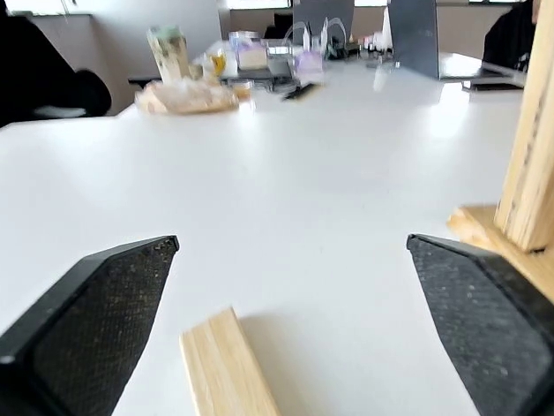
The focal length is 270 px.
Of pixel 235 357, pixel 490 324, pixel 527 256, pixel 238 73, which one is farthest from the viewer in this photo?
pixel 238 73

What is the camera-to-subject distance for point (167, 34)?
2.081 ft

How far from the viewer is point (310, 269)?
21.6 centimetres

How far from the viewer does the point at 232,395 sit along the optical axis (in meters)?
0.122

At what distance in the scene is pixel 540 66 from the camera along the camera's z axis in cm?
14.8

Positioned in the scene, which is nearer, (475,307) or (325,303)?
(475,307)

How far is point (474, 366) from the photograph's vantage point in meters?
0.060

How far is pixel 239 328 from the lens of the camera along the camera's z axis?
0.153 meters

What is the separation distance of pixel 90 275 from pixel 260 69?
939 mm

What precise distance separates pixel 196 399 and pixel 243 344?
0.107ft

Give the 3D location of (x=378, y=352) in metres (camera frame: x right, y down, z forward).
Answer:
(0.061, 0.088, 0.156)

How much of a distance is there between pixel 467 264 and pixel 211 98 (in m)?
0.608

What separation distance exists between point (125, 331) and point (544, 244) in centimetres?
26.1

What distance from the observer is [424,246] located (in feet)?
0.277

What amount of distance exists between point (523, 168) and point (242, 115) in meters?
0.491

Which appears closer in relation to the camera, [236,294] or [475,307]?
[475,307]

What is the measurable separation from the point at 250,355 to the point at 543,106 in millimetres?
217

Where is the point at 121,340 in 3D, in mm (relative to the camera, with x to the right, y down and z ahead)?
(-39, 33, 66)

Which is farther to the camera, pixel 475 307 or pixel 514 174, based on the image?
pixel 514 174

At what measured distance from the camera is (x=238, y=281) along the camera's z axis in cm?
20.9

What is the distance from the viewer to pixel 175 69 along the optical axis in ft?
2.198

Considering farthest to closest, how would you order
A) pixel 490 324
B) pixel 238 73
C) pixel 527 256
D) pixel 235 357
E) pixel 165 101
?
pixel 238 73 → pixel 165 101 → pixel 527 256 → pixel 235 357 → pixel 490 324

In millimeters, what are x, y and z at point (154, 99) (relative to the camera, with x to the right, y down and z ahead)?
(-248, -219, 565)
